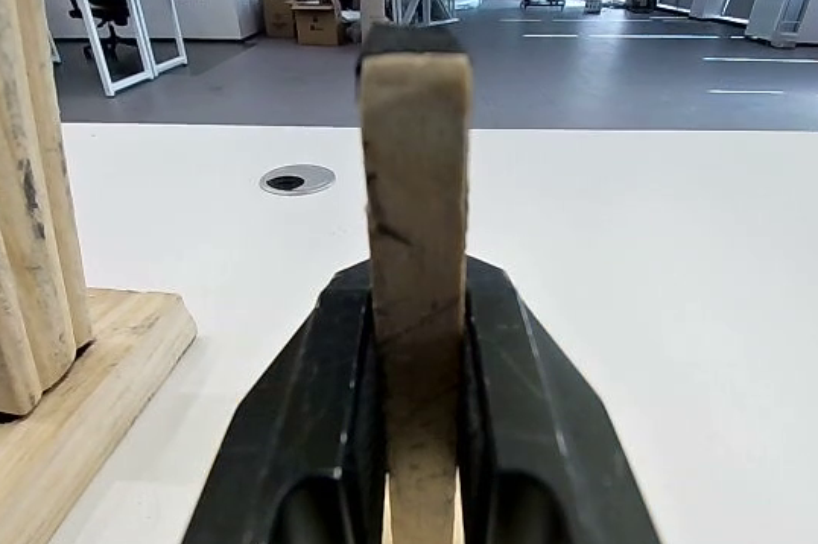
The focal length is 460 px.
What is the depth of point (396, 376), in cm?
6.8
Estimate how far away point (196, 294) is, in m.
0.229
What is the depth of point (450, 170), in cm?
5.8
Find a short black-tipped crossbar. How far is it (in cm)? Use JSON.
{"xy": [417, 196], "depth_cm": 5.9}
